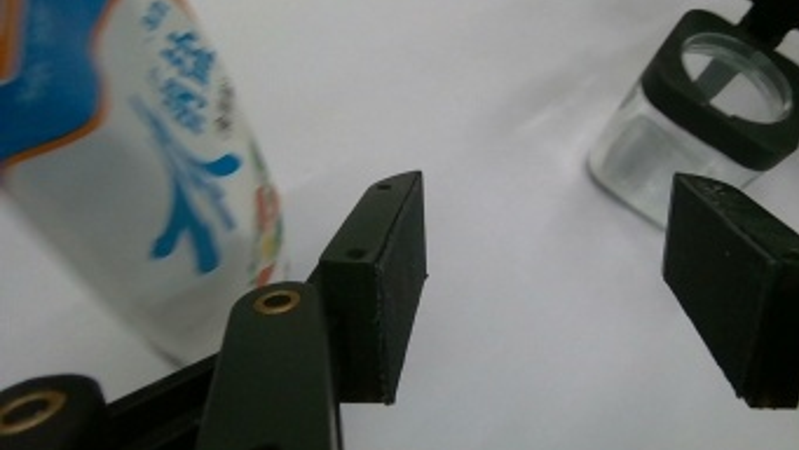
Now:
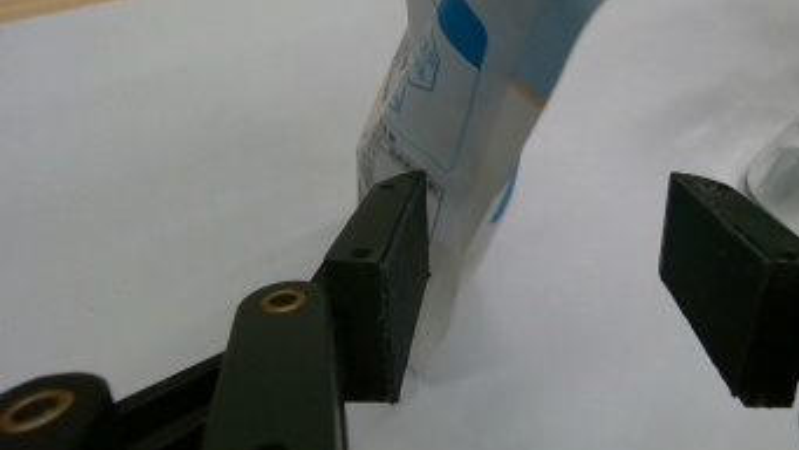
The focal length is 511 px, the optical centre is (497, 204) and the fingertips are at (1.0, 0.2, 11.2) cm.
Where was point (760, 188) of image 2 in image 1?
[601, 169]
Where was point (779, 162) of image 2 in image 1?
[623, 138]
